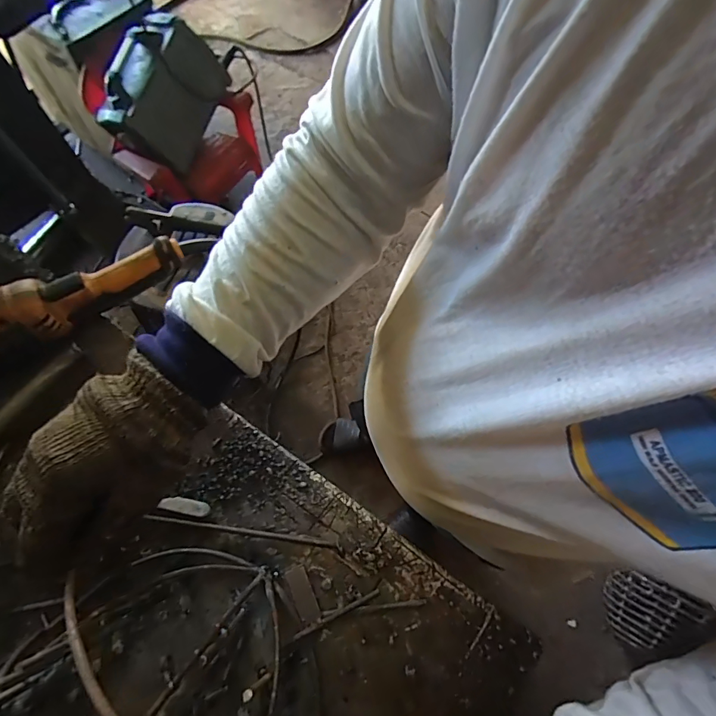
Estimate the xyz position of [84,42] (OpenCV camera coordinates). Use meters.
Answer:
(-0.816, -0.941, 1.269)

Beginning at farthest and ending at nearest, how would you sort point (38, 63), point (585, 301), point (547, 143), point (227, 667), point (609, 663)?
point (38, 63)
point (609, 663)
point (227, 667)
point (585, 301)
point (547, 143)

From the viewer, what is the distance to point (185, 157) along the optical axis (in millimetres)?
1406

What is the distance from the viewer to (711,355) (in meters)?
0.155

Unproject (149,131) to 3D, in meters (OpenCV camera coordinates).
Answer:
(-0.631, -0.683, 1.288)

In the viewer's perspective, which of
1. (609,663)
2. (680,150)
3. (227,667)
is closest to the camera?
(680,150)

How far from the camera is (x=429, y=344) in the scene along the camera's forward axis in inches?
11.42

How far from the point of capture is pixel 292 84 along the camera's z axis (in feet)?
6.753

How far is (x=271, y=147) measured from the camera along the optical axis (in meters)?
1.834

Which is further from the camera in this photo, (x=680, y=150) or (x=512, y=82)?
(x=512, y=82)

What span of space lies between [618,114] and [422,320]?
0.165m

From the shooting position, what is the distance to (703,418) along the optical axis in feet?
0.528

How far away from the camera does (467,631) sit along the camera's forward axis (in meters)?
0.333

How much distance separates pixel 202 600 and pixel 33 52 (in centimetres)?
159.2

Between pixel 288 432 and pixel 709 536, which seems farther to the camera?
pixel 288 432

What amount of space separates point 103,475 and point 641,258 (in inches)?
11.96

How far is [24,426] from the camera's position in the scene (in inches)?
15.42

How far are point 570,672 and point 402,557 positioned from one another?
1.153 m

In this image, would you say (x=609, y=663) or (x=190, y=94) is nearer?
(x=609, y=663)

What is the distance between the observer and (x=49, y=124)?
1.235 m

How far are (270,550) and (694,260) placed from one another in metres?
0.343

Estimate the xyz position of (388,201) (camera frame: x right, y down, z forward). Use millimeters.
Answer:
(21, -109, 299)

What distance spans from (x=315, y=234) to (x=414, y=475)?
193mm
